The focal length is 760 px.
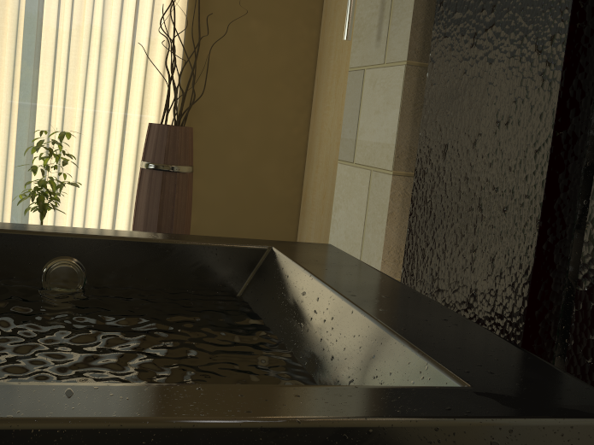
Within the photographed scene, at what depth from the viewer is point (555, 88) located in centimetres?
148

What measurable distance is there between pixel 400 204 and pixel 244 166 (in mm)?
1859

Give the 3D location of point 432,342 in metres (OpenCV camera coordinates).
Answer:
(0.18, 0.16, 1.04)

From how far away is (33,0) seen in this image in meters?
3.49

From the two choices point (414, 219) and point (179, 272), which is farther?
point (414, 219)

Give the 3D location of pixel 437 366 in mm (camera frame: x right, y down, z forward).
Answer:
(172, 177, 936)

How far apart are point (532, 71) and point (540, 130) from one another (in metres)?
0.13

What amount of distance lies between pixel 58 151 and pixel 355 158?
1793 mm

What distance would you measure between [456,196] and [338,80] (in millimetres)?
1890

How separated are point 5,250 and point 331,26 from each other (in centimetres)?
257

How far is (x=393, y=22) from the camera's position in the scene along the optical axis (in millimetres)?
2212

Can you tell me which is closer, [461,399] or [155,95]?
[461,399]

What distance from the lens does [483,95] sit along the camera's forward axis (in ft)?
5.70

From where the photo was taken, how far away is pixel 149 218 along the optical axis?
120 inches

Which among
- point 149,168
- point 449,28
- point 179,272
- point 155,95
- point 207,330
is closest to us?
point 207,330

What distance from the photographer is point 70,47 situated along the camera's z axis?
3.55 metres

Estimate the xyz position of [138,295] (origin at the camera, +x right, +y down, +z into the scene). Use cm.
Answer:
(-33, 15, 159)

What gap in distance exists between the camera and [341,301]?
1.26m

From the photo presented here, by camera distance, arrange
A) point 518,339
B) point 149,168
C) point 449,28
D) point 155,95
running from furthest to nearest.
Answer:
point 155,95
point 149,168
point 449,28
point 518,339

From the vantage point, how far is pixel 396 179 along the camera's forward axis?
7.06 ft

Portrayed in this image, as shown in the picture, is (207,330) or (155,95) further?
(155,95)

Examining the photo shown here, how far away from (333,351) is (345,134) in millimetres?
1441

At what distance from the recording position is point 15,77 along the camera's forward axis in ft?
11.5
